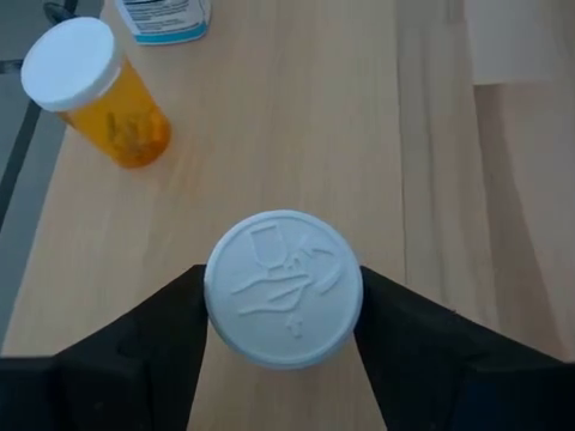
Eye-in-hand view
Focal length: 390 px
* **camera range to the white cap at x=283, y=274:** 9 cm.
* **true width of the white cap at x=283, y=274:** 4 cm.
